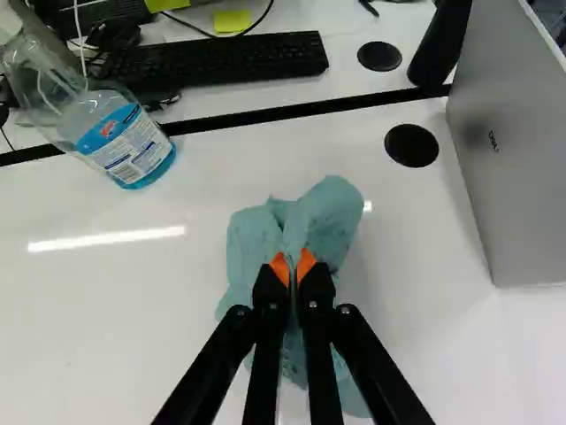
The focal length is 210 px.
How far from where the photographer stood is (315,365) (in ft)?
0.311

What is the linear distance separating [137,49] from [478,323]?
75.3 centimetres

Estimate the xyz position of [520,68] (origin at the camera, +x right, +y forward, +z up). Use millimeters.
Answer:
(209, 181, 138)

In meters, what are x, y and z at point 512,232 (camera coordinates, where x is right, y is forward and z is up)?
(0.249, 0.232, -0.013)

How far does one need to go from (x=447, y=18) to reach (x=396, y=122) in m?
0.153

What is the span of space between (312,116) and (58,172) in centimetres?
47.1

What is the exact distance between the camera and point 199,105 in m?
0.401

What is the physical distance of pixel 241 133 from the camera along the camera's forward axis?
383 millimetres

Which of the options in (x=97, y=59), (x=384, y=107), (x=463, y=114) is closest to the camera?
(x=463, y=114)

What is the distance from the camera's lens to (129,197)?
1.144 ft

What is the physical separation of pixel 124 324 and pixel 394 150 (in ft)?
1.593

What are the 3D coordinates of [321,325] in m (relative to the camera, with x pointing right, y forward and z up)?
(0.017, 0.115, -0.057)

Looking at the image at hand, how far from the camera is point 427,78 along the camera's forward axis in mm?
381

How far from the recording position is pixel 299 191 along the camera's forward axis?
34.0cm

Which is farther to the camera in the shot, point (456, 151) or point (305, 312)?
point (456, 151)

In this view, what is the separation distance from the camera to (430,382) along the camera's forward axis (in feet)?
0.819

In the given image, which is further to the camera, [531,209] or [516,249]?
[516,249]

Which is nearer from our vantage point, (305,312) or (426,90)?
(305,312)

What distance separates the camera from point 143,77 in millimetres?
385

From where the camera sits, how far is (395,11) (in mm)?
471

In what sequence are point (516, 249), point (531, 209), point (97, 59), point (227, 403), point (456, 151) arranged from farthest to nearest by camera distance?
point (97, 59) → point (456, 151) → point (227, 403) → point (516, 249) → point (531, 209)

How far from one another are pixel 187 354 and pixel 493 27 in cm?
50.9

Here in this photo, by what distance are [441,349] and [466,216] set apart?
19.3 centimetres
